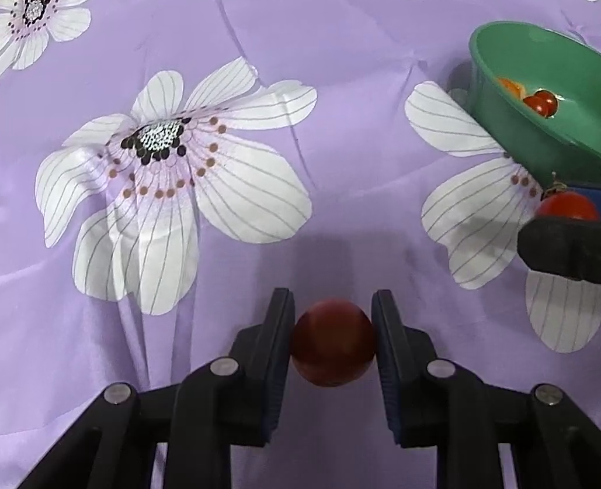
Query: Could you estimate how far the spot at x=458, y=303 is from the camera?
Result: The camera is separated from the spot at x=458, y=303 by 19.4 centimeters.
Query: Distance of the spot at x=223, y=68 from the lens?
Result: In camera coordinates, the spot at x=223, y=68 has a depth of 31.6 centimeters.
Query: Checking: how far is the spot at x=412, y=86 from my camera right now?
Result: The spot at x=412, y=86 is at a depth of 25.7 centimeters.
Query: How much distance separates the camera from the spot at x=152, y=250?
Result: Judging by eye, the spot at x=152, y=250 is 21.7 centimeters from the camera.
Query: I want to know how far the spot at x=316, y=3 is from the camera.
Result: The picture puts the spot at x=316, y=3 at a depth of 39.7 centimeters.
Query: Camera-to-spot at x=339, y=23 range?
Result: The spot at x=339, y=23 sits 35.8 centimeters from the camera.
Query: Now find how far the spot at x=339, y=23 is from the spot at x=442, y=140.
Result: The estimated distance from the spot at x=339, y=23 to the spot at x=442, y=140 is 22.6 centimeters.
